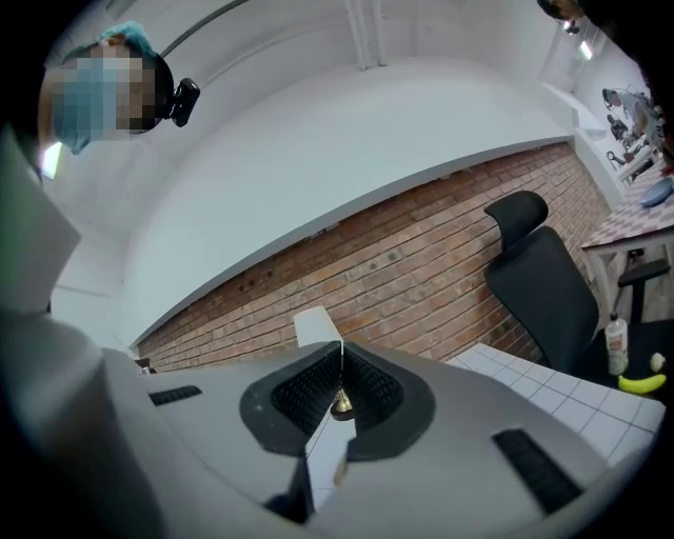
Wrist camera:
Q: What depth would a depth sensor at the camera report for the point located at [313, 326] (inches)? A rough figure will do. Digits only.
A: 19
Q: Let me know the depth of pixel [464, 197]. Use inches. A rough figure will do. Digits only.
A: 24
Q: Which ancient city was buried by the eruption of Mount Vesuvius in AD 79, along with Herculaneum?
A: Pompeii
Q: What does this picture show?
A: A wide-angle view past a gripper's jaws shows a white tiled surface, a black office chair and a brick wall with white paint above it.
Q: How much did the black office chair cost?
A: Can't tell from the photo.
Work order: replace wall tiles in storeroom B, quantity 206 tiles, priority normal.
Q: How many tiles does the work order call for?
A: The work order calls for 206 tiles.
